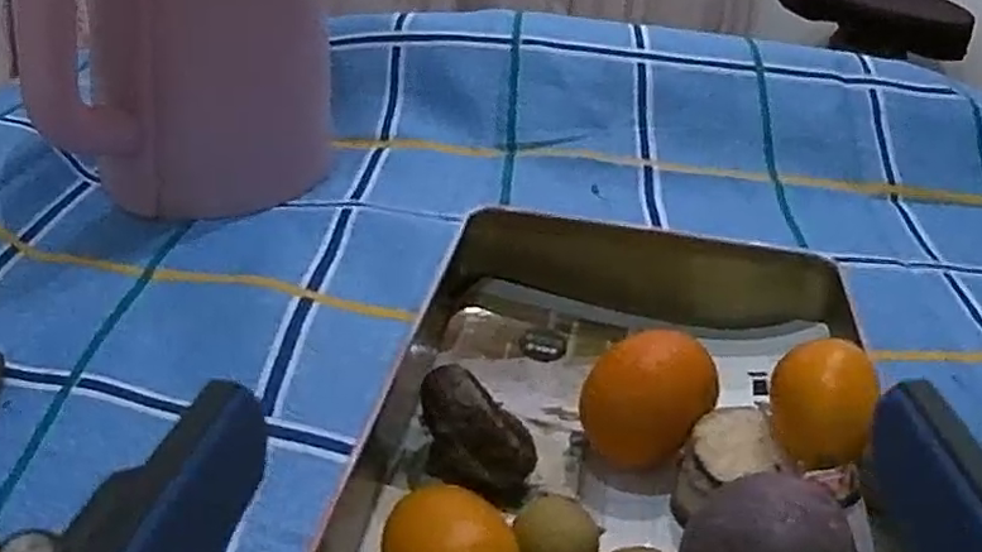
Q: Suppose the pink jug is moved to where the orange at (654,383) now sits. Which way does it go in the image, right or left?
a) left b) right
A: b
Q: To put the pink jug dead centre, is aiming the camera a bit more to the left the correct fix?
a) yes b) no
A: a
Q: Printing this photo line by line beginning at the top, would the pink jug start printing earlier than the orange at (654,383)?
a) no b) yes
A: b
Q: Compared with the pink jug, does the orange at (654,383) have more room between it and the photo's bottom edge?
a) no b) yes
A: a
Q: To slide the orange at (654,383) away from the centre of the photo, which side of it should you push on, left or right?
a) right b) left
A: b
Q: If both were identical tools, which would look larger to this wrist camera, the pink jug or the orange at (654,383)?
a) the pink jug b) the orange
A: b
